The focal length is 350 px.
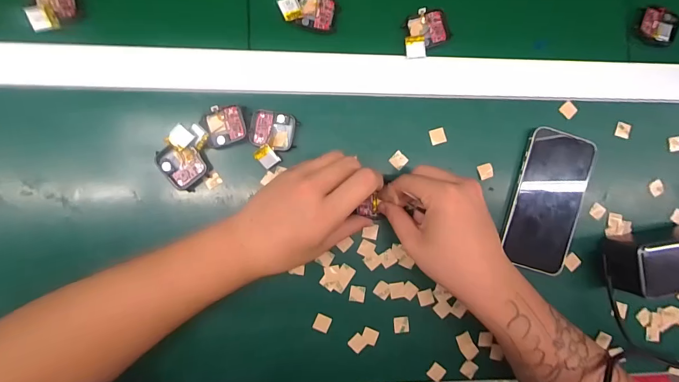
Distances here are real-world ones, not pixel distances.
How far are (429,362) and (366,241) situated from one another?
14.5cm

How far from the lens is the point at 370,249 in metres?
0.357

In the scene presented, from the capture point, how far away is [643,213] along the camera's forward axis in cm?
38.1

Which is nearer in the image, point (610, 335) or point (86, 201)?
point (86, 201)

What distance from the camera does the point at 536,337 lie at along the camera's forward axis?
28.3cm

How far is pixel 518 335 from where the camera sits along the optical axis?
0.282 m

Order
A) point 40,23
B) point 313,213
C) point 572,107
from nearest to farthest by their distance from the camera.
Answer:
point 313,213 < point 40,23 < point 572,107

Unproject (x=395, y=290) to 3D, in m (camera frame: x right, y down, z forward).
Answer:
(0.058, 0.103, 0.360)

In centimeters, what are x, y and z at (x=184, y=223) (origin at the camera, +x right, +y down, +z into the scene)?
(-15.1, 3.2, 33.9)

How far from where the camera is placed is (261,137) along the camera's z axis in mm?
340

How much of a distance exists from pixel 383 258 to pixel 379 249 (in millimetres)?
10

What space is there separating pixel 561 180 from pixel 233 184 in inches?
13.20

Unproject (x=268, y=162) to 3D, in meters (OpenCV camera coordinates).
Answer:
(-0.069, -0.027, 0.337)

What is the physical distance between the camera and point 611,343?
38.2cm

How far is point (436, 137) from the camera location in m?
0.362

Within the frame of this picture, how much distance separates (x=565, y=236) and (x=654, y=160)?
140 mm

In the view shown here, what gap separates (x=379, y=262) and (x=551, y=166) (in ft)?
0.672

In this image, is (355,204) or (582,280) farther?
(582,280)

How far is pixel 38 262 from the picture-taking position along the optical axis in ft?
1.124

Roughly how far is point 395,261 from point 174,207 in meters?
0.226

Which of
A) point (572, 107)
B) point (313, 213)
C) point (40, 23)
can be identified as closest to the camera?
point (313, 213)

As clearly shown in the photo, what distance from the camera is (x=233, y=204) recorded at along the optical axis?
1.132ft

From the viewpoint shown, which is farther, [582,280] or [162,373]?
[582,280]
